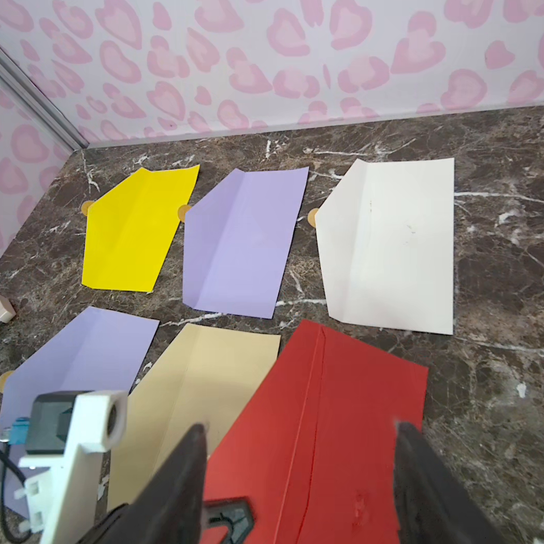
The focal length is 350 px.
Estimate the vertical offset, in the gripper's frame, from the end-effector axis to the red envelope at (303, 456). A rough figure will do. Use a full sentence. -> For the arm to point straight at the red envelope at (303, 456), its up/down shift in the end effector's frame is 13 cm down.
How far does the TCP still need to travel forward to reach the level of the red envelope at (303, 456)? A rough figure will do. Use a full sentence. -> Along the tool axis, the red envelope at (303, 456) sits beyond the tool tip by 8 cm.
